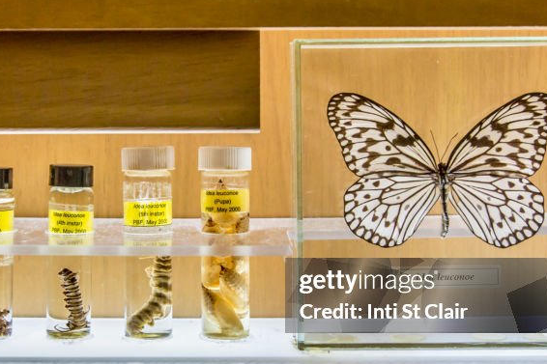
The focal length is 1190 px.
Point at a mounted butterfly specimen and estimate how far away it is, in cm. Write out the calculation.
Position in the image: (450, 181)
Edges: (350, 169), (535, 171)
Size in the image = √((535 - 350)² + (171 - 169)²) = 185 px
Physical size ≈ 9.4 cm
Distance = focal length · physical size / size in the image = 1190 · 9.4 / 185 = 60.5 cm
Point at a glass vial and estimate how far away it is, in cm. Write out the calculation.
Position in the image: (224, 222)
Edges: (224, 147), (226, 337)
Size in the image = √((226 - 224)² + (337 - 147)²) = 190 px
Physical size ≈ 10.0 cm
Distance = focal length · physical size / size in the image = 1190 · 10.0 / 190 = 62.6 cm
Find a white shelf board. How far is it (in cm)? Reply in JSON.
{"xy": [146, 350], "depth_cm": 61.1}
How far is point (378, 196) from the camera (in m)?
0.60
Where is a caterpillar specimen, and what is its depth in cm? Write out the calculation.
Position in the image: (157, 296)
Edges: (135, 335), (170, 257)
Size in the image = √((170 - 135)² + (335 - 257)²) = 85 px
Physical size ≈ 4.5 cm
Distance = focal length · physical size / size in the image = 1190 · 4.5 / 85 = 63.0 cm
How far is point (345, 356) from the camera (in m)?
0.60
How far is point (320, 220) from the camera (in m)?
0.60
